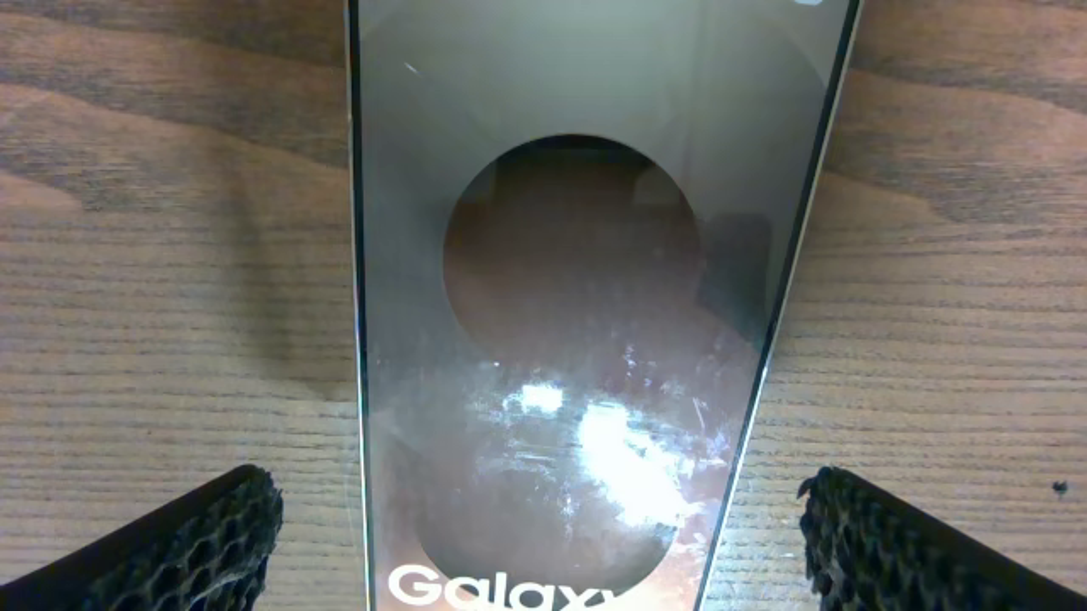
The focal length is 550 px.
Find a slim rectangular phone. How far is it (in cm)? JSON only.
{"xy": [590, 134], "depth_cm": 8.7}
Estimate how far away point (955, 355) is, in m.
0.114
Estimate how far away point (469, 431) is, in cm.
10.8
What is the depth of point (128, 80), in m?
0.093
